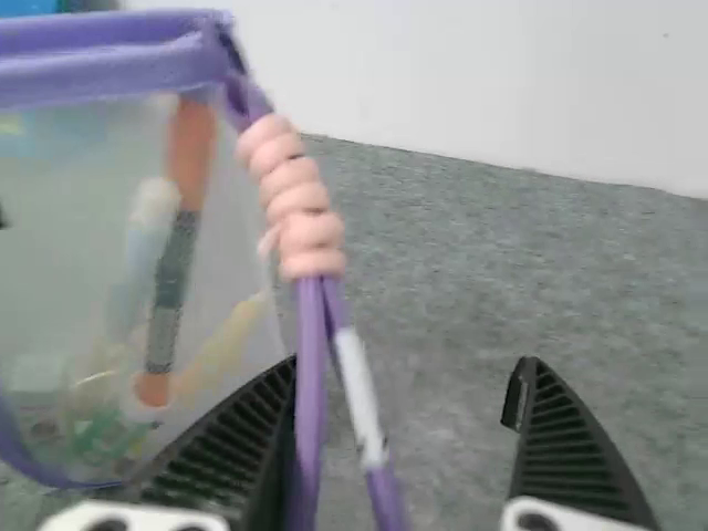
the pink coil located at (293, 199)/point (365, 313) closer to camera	the pink coil located at (293, 199)
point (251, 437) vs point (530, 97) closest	point (251, 437)
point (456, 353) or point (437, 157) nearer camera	point (456, 353)
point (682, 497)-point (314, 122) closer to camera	point (682, 497)
